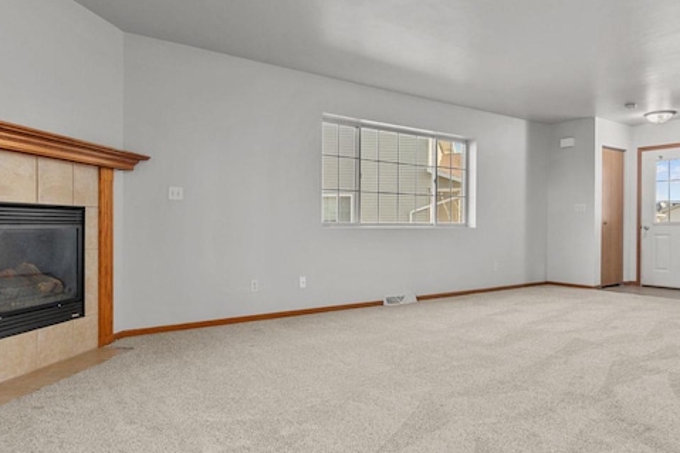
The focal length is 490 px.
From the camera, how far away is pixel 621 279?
7422mm

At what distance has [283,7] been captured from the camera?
11.8 feet

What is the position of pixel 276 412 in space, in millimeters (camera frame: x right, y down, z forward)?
(-315, 928, 2454)

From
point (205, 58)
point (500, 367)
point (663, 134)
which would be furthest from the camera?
point (663, 134)

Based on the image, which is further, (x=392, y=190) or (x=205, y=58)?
(x=392, y=190)

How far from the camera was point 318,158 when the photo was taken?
5.19m

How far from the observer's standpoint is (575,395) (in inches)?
102

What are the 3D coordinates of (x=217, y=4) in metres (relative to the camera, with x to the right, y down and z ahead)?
(-0.86, -1.58, 3.60)

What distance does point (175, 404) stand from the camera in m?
2.61

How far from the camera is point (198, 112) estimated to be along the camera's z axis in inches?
177

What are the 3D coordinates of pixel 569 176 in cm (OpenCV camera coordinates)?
(348, -75, 723)

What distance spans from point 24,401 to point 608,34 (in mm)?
4757

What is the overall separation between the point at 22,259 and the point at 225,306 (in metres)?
1.74

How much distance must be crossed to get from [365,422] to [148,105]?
3.26m

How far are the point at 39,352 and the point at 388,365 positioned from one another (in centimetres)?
229

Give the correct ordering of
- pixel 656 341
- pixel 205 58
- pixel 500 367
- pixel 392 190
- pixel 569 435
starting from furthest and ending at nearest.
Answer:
pixel 392 190, pixel 205 58, pixel 656 341, pixel 500 367, pixel 569 435

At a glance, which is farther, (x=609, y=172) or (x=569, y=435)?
(x=609, y=172)

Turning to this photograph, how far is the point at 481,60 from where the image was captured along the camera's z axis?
4636 mm

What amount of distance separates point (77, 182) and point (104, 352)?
4.12 ft

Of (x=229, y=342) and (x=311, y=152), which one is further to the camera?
(x=311, y=152)

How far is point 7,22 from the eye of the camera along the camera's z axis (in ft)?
10.2

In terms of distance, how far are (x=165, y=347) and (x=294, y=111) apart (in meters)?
2.57

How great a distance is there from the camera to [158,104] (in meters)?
4.30
